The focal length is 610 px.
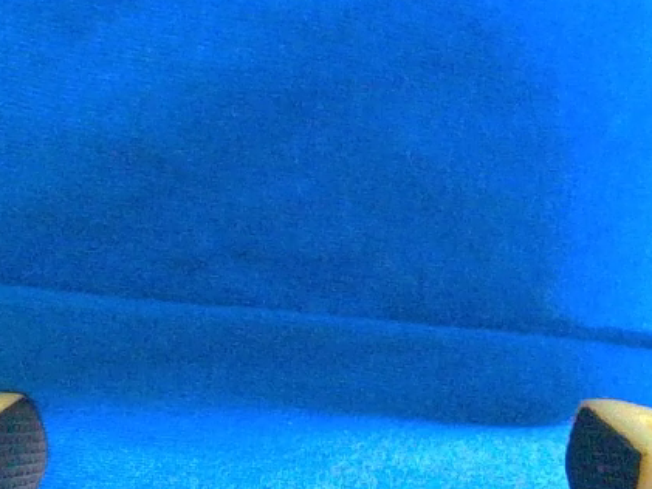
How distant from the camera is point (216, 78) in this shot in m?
0.078

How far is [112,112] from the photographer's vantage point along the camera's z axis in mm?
78

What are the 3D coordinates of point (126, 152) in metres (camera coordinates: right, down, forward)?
(-0.027, -0.012, 0.081)

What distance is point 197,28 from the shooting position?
0.075 m

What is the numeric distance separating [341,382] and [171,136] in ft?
0.155

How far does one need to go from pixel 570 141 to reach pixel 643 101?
0.042 ft

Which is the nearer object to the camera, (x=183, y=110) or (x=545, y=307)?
(x=183, y=110)

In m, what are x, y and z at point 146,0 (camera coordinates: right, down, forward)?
(-0.022, -0.031, 0.073)

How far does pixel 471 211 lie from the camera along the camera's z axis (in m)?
0.091

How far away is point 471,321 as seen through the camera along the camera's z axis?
100 millimetres

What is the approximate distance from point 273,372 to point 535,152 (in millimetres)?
52

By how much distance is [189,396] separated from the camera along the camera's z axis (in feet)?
0.311

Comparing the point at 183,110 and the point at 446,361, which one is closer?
the point at 183,110

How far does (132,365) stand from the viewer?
9.1cm

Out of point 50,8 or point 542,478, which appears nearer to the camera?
point 50,8

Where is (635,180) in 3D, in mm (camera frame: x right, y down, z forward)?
(48, -10, 95)

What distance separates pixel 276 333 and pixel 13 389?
40 mm

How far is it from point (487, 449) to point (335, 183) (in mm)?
57

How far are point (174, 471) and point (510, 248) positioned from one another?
0.209 feet

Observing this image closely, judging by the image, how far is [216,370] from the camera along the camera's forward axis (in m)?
0.094

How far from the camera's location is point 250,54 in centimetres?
7.7
